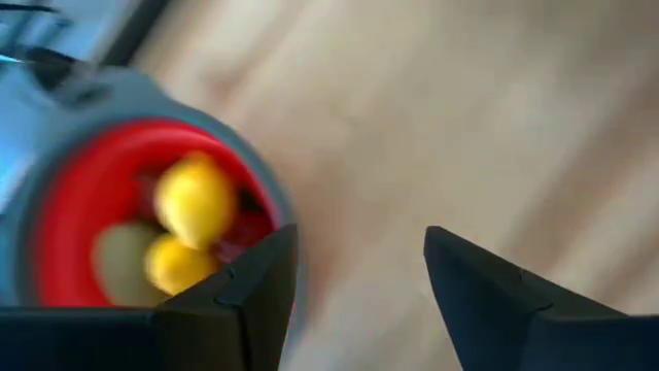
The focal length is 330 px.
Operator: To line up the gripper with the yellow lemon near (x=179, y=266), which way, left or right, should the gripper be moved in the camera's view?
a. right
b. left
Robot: b
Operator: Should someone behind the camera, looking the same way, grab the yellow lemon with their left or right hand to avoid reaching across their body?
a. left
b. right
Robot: a
